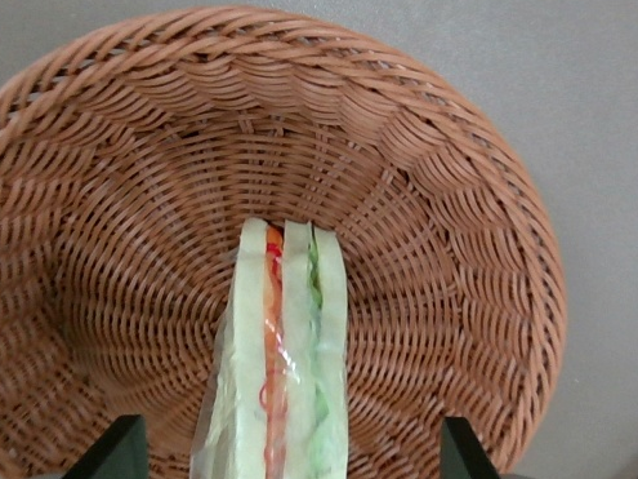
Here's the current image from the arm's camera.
Relative to the camera, is the basket seen at [85, 204] farther off than the sandwich seen at [273, 426]? -> yes
how far is the sandwich seen at [273, 426] from the surface at [601, 380] in real life
[millimeters] -> approximately 214 mm
What distance is there between the basket seen at [85, 204] and the surface at [407, 371], in millimeters? -> approximately 195 mm
In the actual world, the surface at [480, 280] is how far from the surface at [346, 143], in millimeters? -> approximately 96 mm
please estimate depth for the surface at [272, 305]
[millimeters] -> approximately 215 mm
For the surface at [480, 280] and the surface at [490, 132], whose distance to the camera is larger? -> the surface at [480, 280]
The surface at [601, 380] and the surface at [356, 112]: which is further from the camera? -> the surface at [601, 380]
Tell me which of the surface at [346, 143] and the surface at [407, 371] is more distant from the lens. -> the surface at [407, 371]
